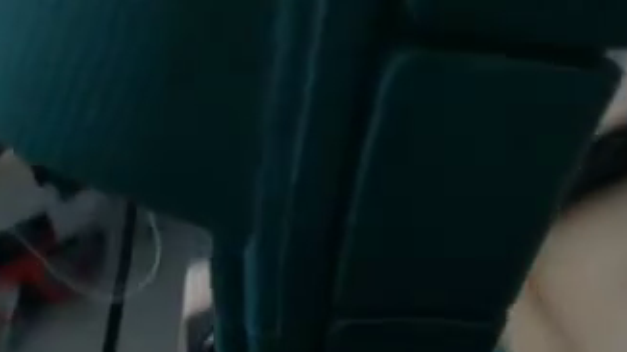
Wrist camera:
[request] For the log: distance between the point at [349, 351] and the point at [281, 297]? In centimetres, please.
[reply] 1.0
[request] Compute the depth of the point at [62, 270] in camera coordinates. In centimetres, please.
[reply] 266.7
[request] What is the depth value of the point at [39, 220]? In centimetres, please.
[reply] 269.7
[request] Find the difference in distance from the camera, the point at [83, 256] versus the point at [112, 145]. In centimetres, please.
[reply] 278.7
